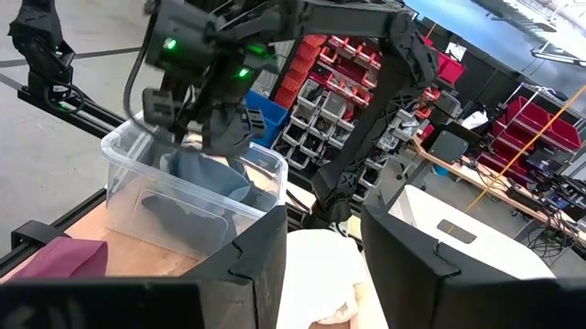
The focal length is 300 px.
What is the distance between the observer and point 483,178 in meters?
2.231

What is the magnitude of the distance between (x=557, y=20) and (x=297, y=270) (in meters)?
5.457

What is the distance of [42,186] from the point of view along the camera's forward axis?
1361mm

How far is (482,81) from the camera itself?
4.540m

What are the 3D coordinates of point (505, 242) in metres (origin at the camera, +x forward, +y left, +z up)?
(0.561, -0.406, -0.145)

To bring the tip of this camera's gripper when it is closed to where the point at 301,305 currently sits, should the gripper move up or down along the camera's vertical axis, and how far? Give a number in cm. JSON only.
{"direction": "down", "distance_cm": 16.5}

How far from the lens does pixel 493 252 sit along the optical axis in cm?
57.0

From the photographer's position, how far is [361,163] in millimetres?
538

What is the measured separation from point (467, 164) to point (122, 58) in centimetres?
332.2

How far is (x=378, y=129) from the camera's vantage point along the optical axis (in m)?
0.500

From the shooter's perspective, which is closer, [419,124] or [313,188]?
[313,188]

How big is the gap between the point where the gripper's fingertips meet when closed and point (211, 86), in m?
0.302

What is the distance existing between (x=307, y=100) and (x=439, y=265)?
7.339ft

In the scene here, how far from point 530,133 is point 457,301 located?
554.5 cm

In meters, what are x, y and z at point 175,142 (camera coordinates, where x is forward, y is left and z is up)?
(0.415, 0.167, 0.035)

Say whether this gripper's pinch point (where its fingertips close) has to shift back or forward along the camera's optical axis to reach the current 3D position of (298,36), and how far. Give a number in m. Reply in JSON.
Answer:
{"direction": "forward", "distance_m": 0.242}

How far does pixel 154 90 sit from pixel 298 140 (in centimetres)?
198.3

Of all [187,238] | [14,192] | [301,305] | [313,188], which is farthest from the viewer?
[14,192]

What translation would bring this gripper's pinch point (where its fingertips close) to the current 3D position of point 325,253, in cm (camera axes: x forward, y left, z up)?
(37.1, -4.1, -12.2)

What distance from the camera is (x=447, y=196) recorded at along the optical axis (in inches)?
140.75

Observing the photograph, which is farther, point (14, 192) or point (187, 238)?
point (14, 192)

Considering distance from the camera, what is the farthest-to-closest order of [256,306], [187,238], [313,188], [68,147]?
[68,147]
[313,188]
[187,238]
[256,306]

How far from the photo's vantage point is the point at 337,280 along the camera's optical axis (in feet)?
1.454

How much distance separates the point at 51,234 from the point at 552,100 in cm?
587.5

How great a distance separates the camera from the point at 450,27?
4.489m

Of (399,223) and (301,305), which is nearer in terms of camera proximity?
(399,223)

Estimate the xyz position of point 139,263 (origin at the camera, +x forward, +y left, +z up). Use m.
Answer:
(0.427, 0.225, -0.141)
